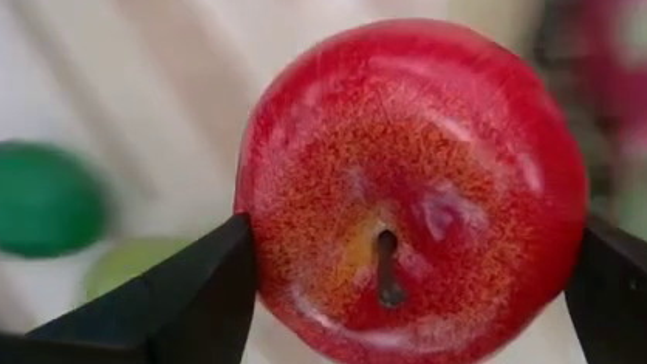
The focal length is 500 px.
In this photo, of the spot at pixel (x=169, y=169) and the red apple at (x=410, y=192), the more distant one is the spot at pixel (x=169, y=169).
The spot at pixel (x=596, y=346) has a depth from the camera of 8.8 centimetres.
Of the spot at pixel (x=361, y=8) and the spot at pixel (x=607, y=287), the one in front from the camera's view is the spot at pixel (x=607, y=287).
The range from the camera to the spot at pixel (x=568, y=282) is 9.4 centimetres.
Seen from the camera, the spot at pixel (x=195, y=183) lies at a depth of 31.7 centimetres.
